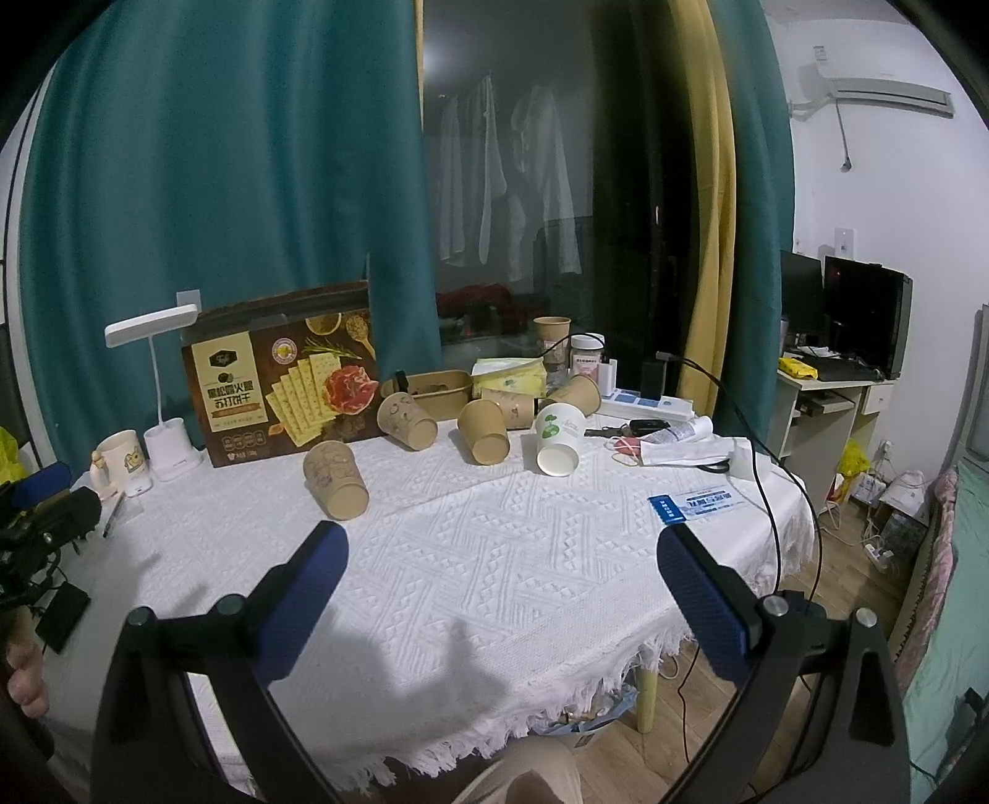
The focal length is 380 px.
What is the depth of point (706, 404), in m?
1.021
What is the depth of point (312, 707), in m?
0.194
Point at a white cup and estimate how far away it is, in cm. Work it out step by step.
Location: (561, 425)
Edge pixels: (560, 402), (560, 476)
Span in the image = 476 - 402 = 74 px
Physical span ≈ 10.1 cm
Distance = focal length * physical span / span in the image = 380 * 10.1 / 74 = 51.9 cm
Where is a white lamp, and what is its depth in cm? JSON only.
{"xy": [177, 453], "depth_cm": 49.7}
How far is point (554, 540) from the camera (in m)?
0.379
